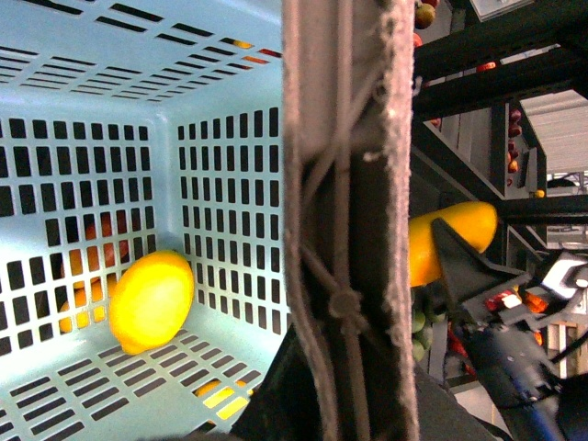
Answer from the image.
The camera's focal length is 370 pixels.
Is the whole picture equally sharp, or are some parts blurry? Some parts are blurry, such as the dark gripper parts close to the camera.
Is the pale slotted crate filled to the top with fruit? No, it's mostly empty.
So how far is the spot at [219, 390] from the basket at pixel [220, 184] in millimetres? about 158 mm
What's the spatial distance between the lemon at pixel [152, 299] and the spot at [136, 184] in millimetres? about 102 mm
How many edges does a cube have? Twelve.
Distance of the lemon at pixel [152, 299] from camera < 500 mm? yep
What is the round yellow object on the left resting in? A pale slotted plastic crate.
